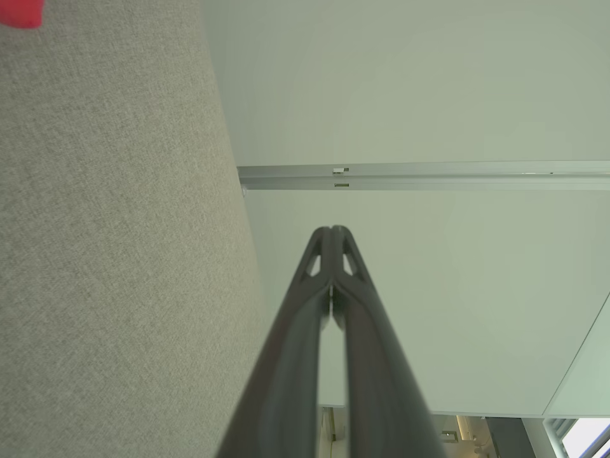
| the surface at 377,171 vs the surface at 243,348 nearer | The surface at 243,348 |
| measured depth of the surface at 166,325 | 24.4 centimetres |
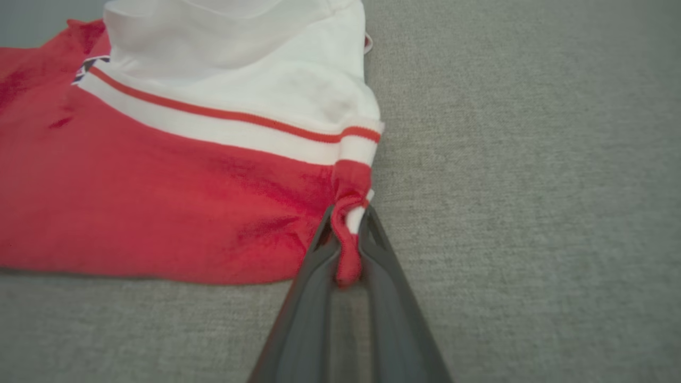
| the jersey at 159,202 vs the surface at 562,285 nearer | The surface at 562,285 |
| measured depth of the surface at 58,291 | 10.0 centimetres |
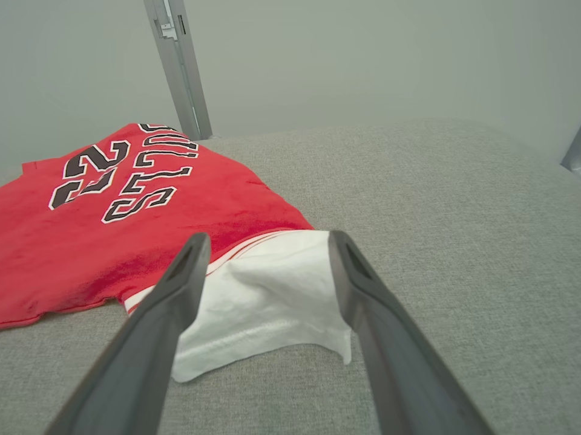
| the surface at 362,81 vs the white sleeve at 264,296 nearer | The white sleeve at 264,296 |
| measured depth of the surface at 393,202 | 27.6 centimetres |
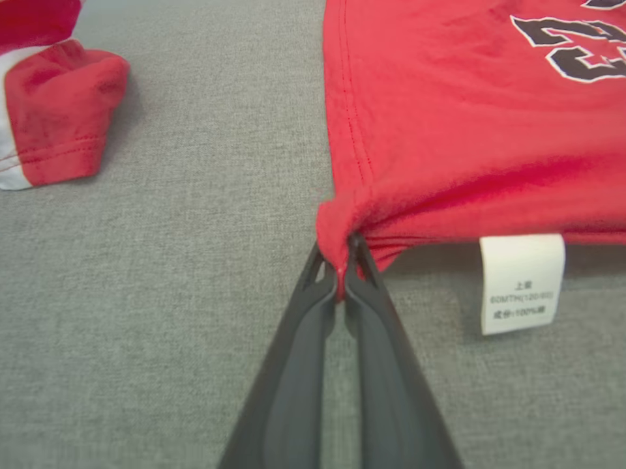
| the surface at 28,241 vs the surface at 520,352 nearer | The surface at 520,352 |
| measured depth of the surface at 190,320 | 12.2 centimetres |
